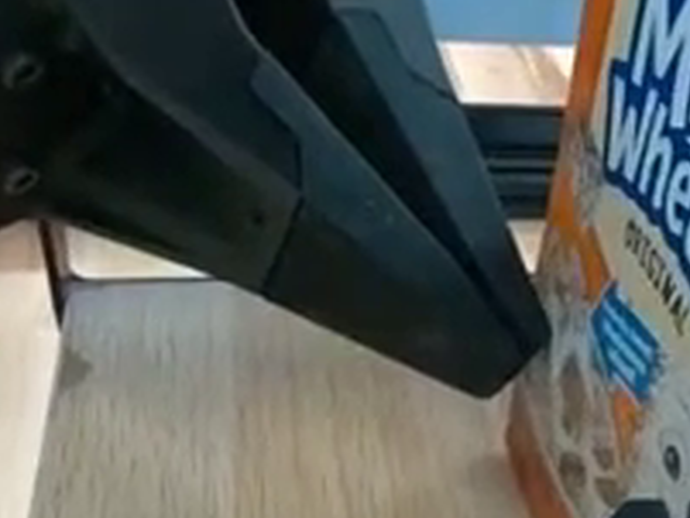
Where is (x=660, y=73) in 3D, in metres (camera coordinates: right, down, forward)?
(0.032, -0.019, 0.113)

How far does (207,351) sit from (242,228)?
47 mm

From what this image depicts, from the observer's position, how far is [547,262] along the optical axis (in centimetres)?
15.4

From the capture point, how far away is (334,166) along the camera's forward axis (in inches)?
5.80

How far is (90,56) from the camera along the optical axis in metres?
0.148

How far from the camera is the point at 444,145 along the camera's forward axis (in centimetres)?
15.5

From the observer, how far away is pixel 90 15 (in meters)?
0.137

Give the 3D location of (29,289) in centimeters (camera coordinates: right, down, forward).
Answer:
(-11.6, 1.3, 46.1)

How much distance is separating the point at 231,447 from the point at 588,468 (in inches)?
2.47

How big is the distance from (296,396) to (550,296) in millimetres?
54

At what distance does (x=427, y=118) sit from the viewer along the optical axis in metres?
0.155

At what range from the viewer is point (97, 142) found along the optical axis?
0.537 ft

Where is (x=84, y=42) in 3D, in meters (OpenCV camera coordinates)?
(-0.029, -0.025, 0.145)

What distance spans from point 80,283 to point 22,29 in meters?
0.081

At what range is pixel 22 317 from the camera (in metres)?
0.447

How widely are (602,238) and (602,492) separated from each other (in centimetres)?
3.2

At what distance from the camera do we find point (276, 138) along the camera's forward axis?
14.5 centimetres
